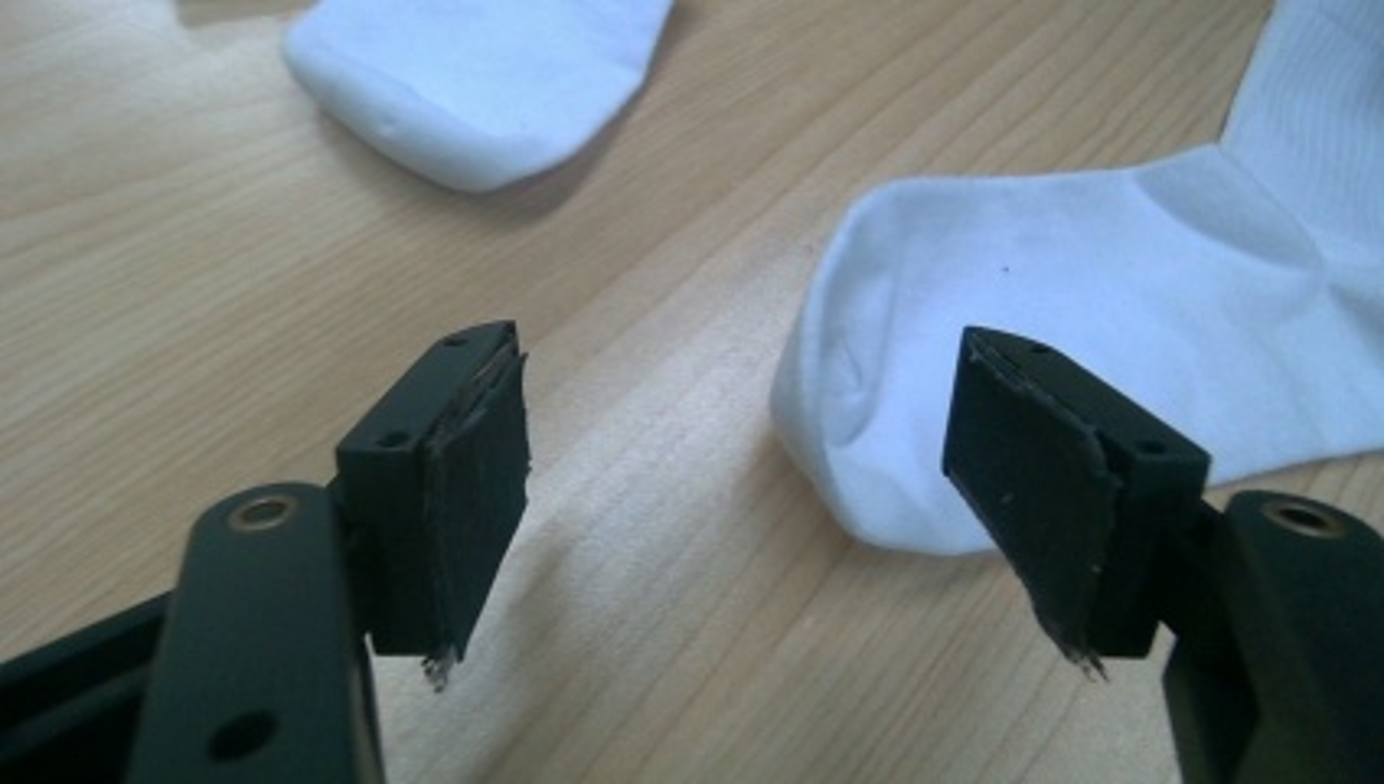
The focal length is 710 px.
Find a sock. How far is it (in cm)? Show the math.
Location: (474, 86)
Endpoints: (314, 96), (628, 96)
Size in pixels = 628 - 314 = 314 px
Actual size ~ 7.4 cm
Distance = focal length * actual size / size in pixels = 710 * 7.4 / 314 = 16.7 cm
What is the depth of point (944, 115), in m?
0.195
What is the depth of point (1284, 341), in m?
0.169
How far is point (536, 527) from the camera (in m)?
0.133
